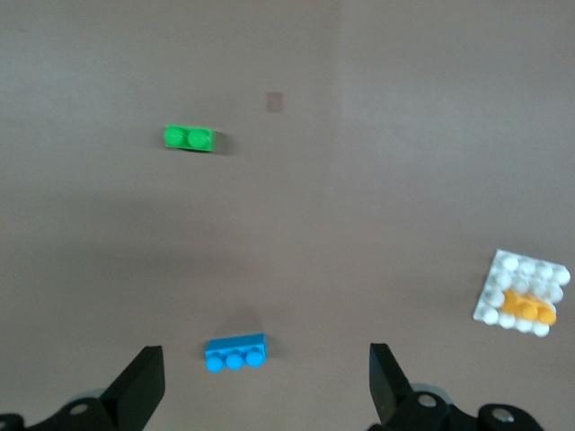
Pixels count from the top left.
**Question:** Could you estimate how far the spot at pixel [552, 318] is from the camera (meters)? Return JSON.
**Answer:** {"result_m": 0.577}

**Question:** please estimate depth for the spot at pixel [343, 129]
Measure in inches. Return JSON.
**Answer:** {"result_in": 21.3}

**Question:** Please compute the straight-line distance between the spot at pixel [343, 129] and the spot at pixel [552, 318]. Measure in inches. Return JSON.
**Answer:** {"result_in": 18.5}

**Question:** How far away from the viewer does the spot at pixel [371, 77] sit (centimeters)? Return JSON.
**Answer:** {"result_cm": 52.7}

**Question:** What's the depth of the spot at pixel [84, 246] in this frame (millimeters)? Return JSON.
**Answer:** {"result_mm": 557}

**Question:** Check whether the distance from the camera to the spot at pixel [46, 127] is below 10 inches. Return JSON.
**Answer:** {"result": false}

